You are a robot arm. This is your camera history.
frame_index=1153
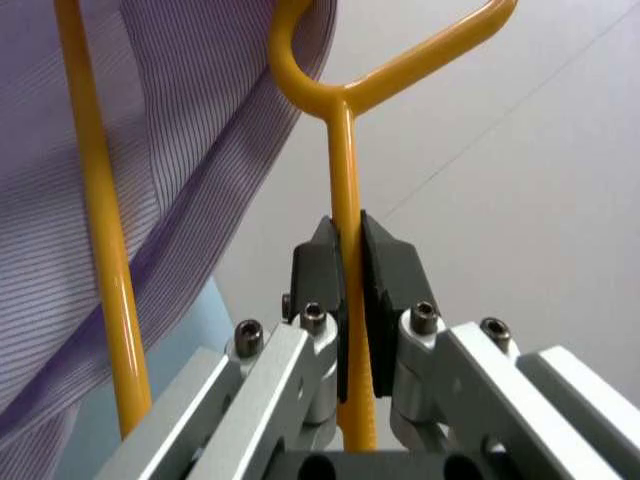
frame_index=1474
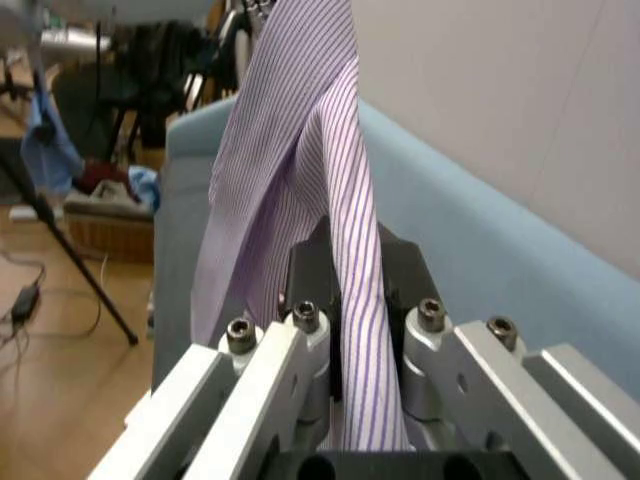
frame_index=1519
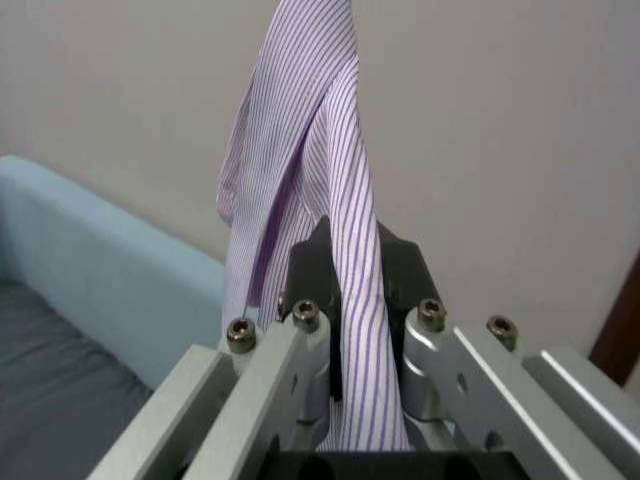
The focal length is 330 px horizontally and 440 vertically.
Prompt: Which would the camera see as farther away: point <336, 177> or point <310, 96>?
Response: Point <310, 96>.

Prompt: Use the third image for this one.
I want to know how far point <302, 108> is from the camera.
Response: 14.8 centimeters.

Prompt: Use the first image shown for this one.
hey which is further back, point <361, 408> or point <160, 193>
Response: Point <160, 193>.

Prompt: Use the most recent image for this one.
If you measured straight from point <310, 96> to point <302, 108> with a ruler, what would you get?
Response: 0.5 centimeters.

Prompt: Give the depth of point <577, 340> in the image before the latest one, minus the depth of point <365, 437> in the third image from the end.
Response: 40.4 centimeters.

